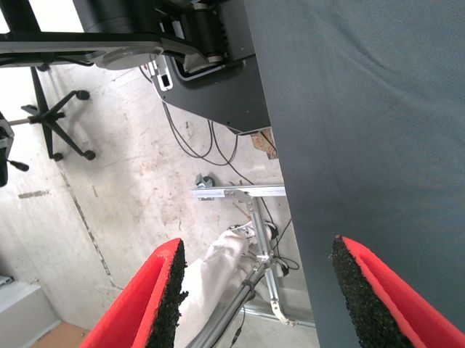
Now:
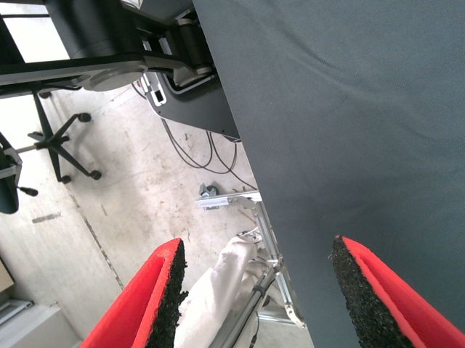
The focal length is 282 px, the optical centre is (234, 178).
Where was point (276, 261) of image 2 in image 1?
[267, 257]
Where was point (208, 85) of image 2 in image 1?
[217, 74]
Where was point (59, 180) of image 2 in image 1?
[50, 157]
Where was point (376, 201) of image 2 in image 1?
[411, 212]
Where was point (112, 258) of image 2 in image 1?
[99, 240]
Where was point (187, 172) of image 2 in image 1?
[184, 161]
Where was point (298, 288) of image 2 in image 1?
[313, 291]
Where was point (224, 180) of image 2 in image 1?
[221, 172]
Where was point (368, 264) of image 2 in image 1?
on the gripper
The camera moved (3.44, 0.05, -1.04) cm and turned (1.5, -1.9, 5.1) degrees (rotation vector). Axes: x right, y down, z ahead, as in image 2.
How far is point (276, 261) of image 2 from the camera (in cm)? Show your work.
Same point in image 1: (267, 257)
Lens distortion: small
Corrected for the turn = (267, 257) rotated by (-1.5, 1.9, -5.1) degrees = (284, 262)
Disparity in x = 284 - 276 = 8 px, too small to triangulate
Estimated depth ≈ 133.3 cm
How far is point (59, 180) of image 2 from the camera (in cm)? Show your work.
Same point in image 1: (50, 157)
Lens distortion: small
Corrected for the turn = (50, 157) rotated by (-1.5, 1.9, -5.1) degrees = (62, 180)
Disparity in x = 62 - 59 = 3 px, too small to triangulate
Estimated depth ≈ 217.3 cm
